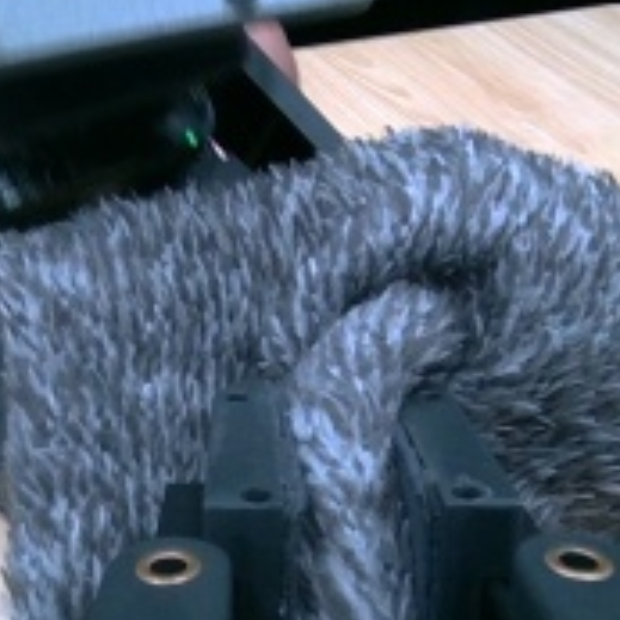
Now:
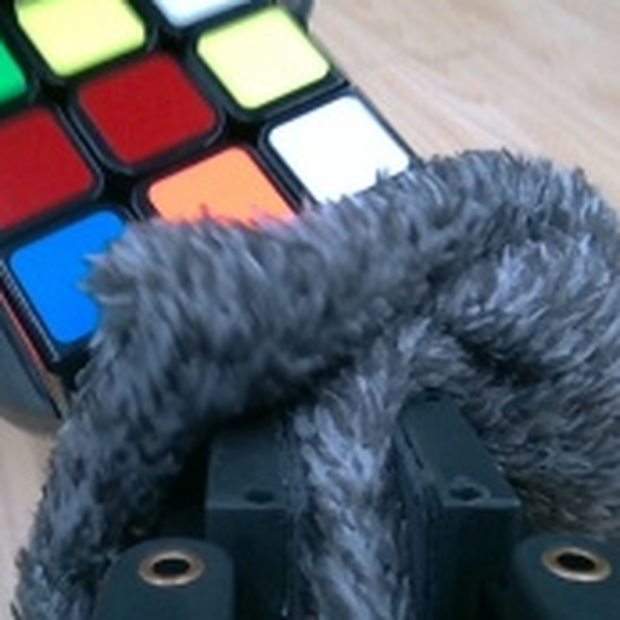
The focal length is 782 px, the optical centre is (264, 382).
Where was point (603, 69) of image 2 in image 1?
out of view
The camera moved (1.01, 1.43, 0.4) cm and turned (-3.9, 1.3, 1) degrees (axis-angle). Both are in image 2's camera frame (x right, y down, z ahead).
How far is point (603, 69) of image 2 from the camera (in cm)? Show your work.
Match in image 1: out of view, so can't triangulate
Estimated depth: about 41.0 cm
